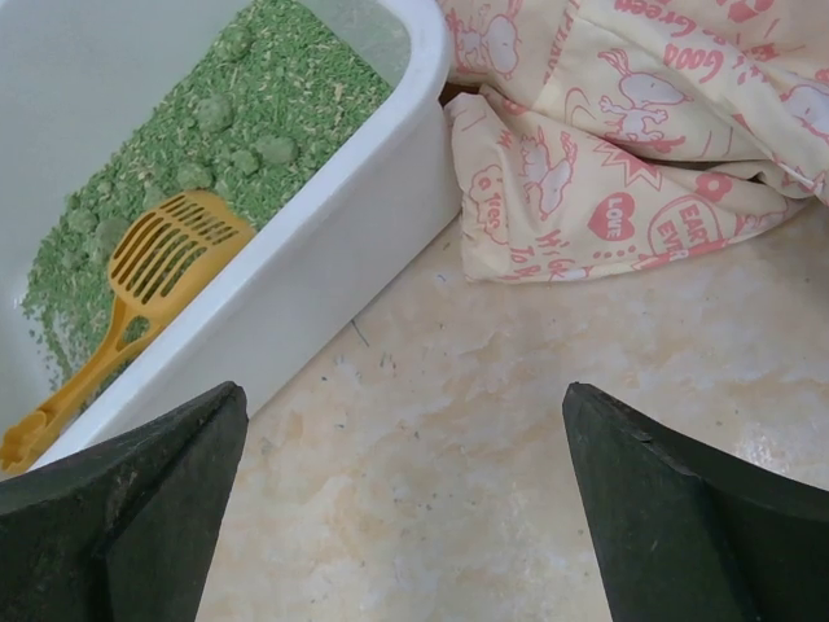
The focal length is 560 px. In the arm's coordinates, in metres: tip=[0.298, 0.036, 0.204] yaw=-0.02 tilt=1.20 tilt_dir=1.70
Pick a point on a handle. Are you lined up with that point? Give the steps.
Handle: at (31, 437)
Spot straight below the gripper: (536, 445)
Gap right in the picture ~ -0.342 m
Gap up in the picture ~ 0.010 m
Picture right, in the arm's axes = (cos(yaw), sin(yaw)) = (cos(-0.02), sin(-0.02)) = (1.000, -0.020)
Picture up, in the arm's axes = (-sin(yaw), cos(yaw)) = (0.020, 1.000)
Move = gap right * picture right + gap up * picture up = -0.342 * (1.000, -0.020) + 0.010 * (0.020, 1.000) = (-0.342, 0.017) m
Goal = tip + move = (0.298, 0.036) + (-0.342, 0.017) = (-0.044, 0.053) m
Distance to move = sqrt((-0.342)**2 + 0.017**2) = 0.342 m
Lined up (within 0.02 m)? 0.342 >= 0.02, so no
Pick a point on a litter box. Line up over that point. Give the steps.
Litter box: at (45, 77)
Spot straight below the gripper: (536, 445)
Gap right in the picture ~ -0.317 m
Gap up in the picture ~ 0.261 m
Picture right, in the arm's axes = (cos(yaw), sin(yaw)) = (cos(-0.02), sin(-0.02)) = (1.000, -0.020)
Picture up, in the arm's axes = (-sin(yaw), cos(yaw)) = (0.020, 1.000)
Move = gap right * picture right + gap up * picture up = -0.317 * (1.000, -0.020) + 0.261 * (0.020, 1.000) = (-0.312, 0.267) m
Goal = tip + move = (0.298, 0.036) + (-0.312, 0.267) = (-0.014, 0.303) m
Distance to move = sqrt((-0.312)**2 + 0.267**2) = 0.411 m
Lined up before moving (within 0.02 m)? 0.411 >= 0.02, so no
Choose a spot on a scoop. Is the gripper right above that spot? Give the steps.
Scoop: at (187, 236)
Spot straight below the gripper: (536, 445)
Gap right in the picture ~ -0.233 m
Gap up in the picture ~ 0.149 m
Picture right, in the arm's axes = (cos(yaw), sin(yaw)) = (cos(-0.02), sin(-0.02)) = (1.000, -0.020)
Picture up, in the arm's axes = (-sin(yaw), cos(yaw)) = (0.020, 1.000)
Move = gap right * picture right + gap up * picture up = -0.233 * (1.000, -0.020) + 0.149 * (0.020, 1.000) = (-0.230, 0.154) m
Goal = tip + move = (0.298, 0.036) + (-0.230, 0.154) = (0.068, 0.190) m
Distance to move = sqrt((-0.230)**2 + 0.154**2) = 0.277 m
Lined up (within 0.02 m)? 0.277 >= 0.02, so no
